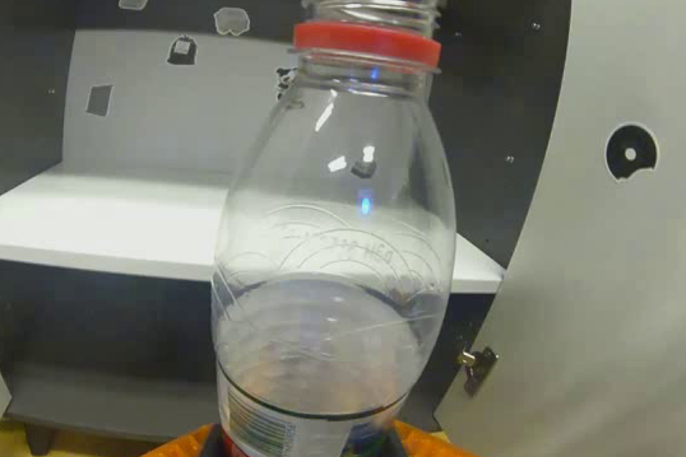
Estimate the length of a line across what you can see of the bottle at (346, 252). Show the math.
Actual size ≈ 5.3 cm
Endpoints: (217, 239), (453, 264)
Apparent size = sqrt((453 - 217)^2 + (264 - 239)^2) = 237 px
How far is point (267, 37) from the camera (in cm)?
47.1
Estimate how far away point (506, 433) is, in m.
0.280
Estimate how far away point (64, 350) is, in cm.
37.6
